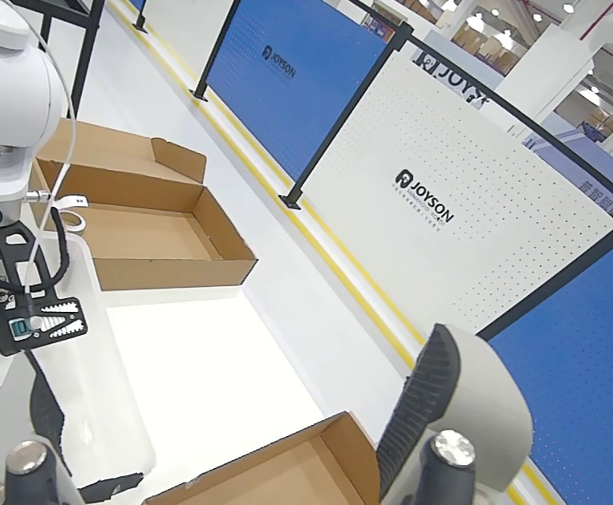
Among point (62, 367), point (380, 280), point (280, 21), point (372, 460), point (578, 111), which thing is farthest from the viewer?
point (578, 111)

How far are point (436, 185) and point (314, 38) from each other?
1191mm

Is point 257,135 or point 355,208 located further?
point 257,135

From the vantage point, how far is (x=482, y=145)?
201.4cm

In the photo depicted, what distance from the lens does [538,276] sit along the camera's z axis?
6.050 feet

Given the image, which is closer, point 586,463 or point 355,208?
point 586,463

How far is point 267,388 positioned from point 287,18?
2.650m

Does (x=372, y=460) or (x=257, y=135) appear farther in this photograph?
(x=257, y=135)

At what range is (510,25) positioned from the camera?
176.97 inches

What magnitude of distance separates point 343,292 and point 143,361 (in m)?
1.721

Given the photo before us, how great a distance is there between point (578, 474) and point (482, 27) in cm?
447.6

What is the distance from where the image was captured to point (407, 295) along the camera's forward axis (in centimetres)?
211.7

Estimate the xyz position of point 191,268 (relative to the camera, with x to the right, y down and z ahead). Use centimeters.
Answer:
(-18.3, 3.4, 59.3)

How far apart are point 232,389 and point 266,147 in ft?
7.544

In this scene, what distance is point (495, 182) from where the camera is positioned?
197.0 centimetres

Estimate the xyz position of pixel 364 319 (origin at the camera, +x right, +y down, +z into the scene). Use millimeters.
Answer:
(295, 384, 2060)

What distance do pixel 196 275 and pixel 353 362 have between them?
1321 mm

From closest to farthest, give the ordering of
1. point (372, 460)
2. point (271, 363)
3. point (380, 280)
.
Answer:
point (372, 460)
point (271, 363)
point (380, 280)

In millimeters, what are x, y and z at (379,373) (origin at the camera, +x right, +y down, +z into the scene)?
(338, 603, 1835)

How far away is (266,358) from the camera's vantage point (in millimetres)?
585

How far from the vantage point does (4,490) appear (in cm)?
6.2

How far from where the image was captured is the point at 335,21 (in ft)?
8.015

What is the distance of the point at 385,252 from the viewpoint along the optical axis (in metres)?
2.187
